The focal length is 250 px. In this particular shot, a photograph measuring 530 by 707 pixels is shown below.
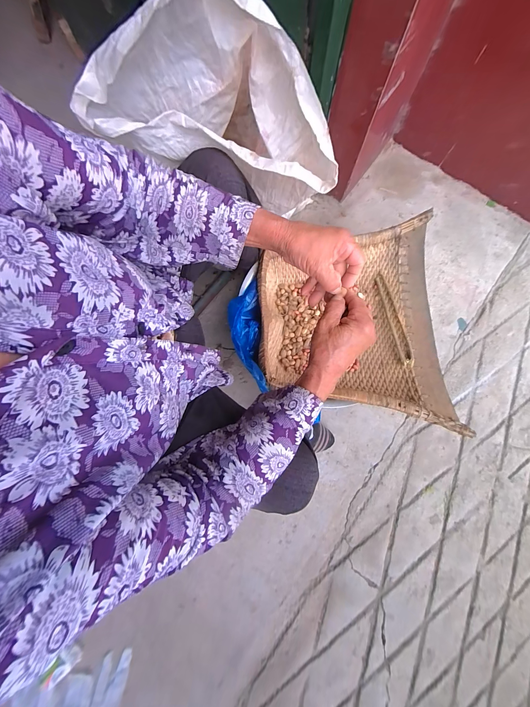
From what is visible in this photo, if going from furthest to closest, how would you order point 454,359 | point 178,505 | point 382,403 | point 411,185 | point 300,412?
1. point 411,185
2. point 454,359
3. point 382,403
4. point 300,412
5. point 178,505

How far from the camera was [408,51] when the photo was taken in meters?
0.535

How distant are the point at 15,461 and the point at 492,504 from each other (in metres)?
1.127

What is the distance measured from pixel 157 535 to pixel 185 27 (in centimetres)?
57.3

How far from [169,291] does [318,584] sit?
0.834 m

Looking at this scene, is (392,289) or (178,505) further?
(392,289)

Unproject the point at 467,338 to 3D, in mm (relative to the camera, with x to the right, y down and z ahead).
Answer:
(654, -49, 805)

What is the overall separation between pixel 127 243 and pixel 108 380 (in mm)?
207

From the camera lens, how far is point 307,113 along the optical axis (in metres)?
0.360

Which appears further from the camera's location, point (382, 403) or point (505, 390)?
point (505, 390)

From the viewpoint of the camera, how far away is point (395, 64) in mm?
523

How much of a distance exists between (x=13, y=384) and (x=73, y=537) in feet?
0.348

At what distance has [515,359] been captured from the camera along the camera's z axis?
824mm

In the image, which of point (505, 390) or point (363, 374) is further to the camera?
point (505, 390)

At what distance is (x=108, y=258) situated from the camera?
26.0cm

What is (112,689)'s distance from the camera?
62.1cm

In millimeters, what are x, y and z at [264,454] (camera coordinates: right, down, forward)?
(0, 112, 277)

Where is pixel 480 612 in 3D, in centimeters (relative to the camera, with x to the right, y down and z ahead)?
(63.3, 76.0, 73.2)

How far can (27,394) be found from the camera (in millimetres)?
169

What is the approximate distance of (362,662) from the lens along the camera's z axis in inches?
26.52

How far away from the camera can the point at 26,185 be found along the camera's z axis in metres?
0.183

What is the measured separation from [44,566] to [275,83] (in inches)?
23.80

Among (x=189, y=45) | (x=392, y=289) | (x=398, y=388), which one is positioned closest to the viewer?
(x=189, y=45)
